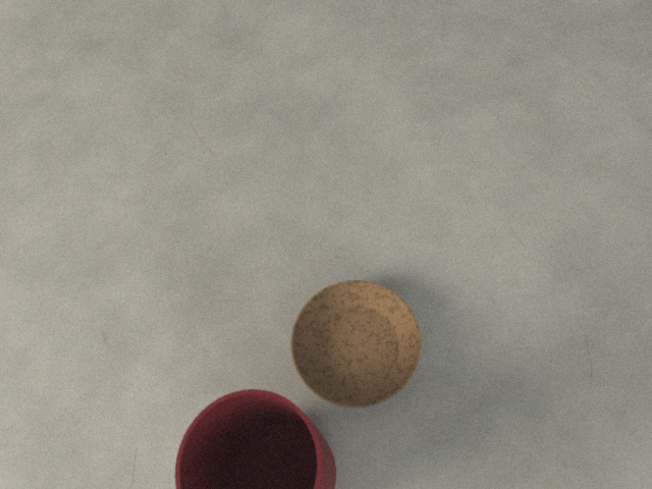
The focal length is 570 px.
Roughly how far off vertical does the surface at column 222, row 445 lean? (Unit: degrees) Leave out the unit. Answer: 2
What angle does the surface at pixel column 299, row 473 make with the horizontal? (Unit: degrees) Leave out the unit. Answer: 0
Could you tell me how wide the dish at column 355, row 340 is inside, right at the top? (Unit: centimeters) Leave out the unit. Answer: 7
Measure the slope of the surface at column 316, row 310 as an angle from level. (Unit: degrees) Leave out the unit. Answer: 48
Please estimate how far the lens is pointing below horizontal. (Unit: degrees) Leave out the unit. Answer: 65
